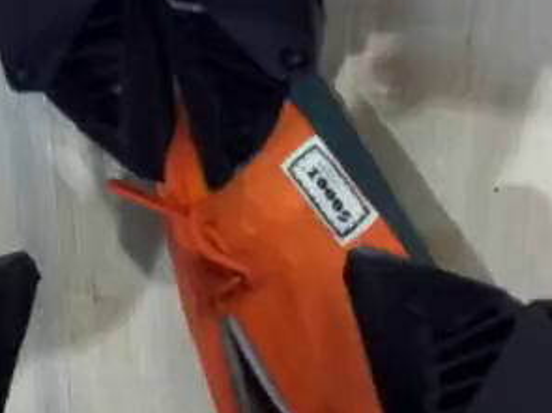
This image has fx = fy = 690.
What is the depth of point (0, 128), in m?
0.33
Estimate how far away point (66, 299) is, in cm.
34.8
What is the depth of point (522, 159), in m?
0.26
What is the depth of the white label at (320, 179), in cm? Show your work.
Actual size ~ 3.7 cm
Edge pixels: (298, 149), (361, 233)
Apparent size = sqrt((361 - 298)**2 + (233 - 149)**2) = 105 px
Depth = focal length * actual size / apparent size = 690 * 3.7 / 105 = 24.3 cm
